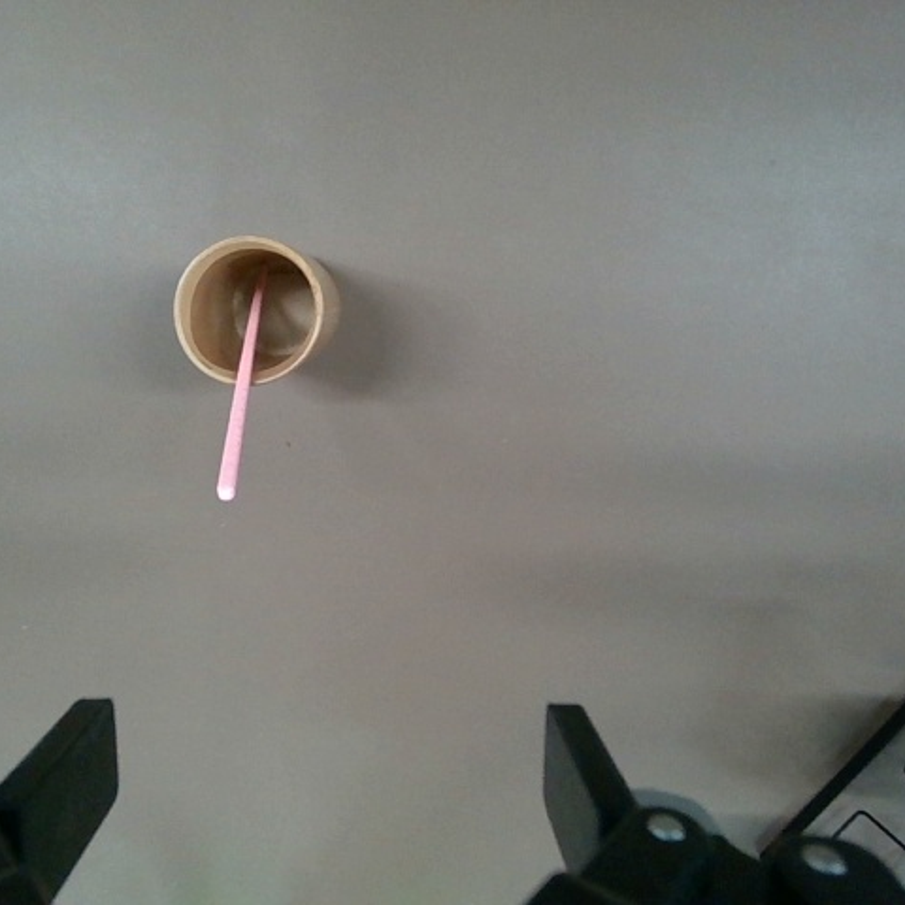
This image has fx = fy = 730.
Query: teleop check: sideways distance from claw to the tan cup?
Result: 55 mm left
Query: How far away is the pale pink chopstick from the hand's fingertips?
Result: 191 mm
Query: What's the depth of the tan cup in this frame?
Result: 514 mm
